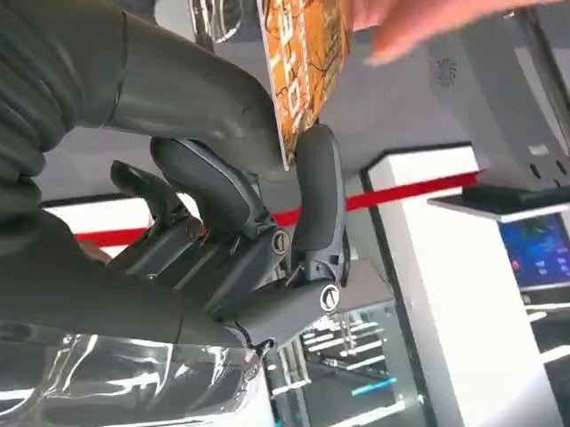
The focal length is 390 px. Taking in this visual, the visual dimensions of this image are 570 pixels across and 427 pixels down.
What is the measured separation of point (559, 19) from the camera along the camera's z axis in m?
1.942

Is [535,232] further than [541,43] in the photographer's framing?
Yes

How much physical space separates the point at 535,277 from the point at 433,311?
3.493 m

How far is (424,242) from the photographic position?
3313 mm

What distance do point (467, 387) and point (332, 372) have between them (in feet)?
3.918

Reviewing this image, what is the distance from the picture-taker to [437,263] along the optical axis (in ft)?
10.758

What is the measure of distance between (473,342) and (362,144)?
1901 millimetres

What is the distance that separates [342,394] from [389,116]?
2569 millimetres

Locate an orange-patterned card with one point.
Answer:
[306,61]

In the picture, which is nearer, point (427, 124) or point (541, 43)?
point (541, 43)

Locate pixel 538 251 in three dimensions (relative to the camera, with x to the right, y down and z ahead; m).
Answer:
(3.879, 0.580, 5.640)

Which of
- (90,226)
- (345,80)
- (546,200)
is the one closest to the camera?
(546,200)

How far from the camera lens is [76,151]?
7.406 feet

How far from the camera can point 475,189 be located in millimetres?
1193

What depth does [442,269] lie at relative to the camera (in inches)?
128.65

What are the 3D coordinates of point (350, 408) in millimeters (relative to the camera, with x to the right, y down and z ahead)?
(617, 1838, 3554)

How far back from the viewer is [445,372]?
3.071 m

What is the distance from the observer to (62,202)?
2883mm
